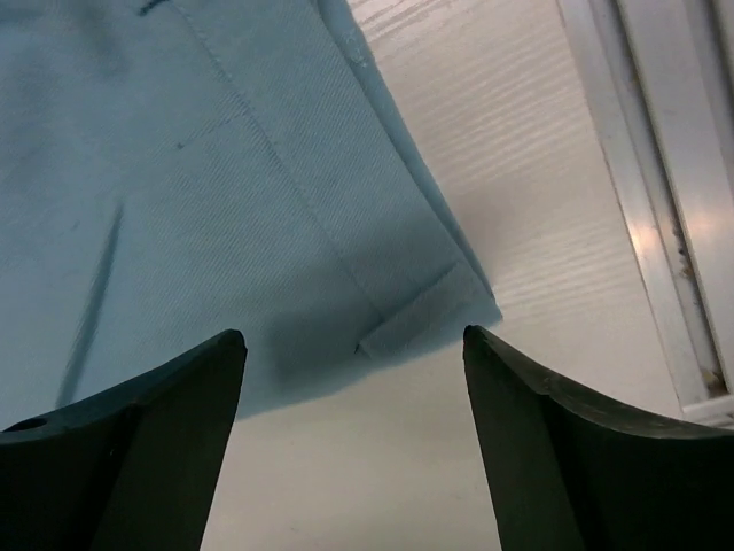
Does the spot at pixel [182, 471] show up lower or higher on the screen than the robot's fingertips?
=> lower
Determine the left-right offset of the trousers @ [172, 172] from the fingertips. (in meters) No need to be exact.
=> left 0.09 meters
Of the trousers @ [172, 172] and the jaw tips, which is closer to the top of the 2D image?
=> the trousers @ [172, 172]
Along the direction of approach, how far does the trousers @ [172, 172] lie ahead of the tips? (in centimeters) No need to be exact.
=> 9 centimeters
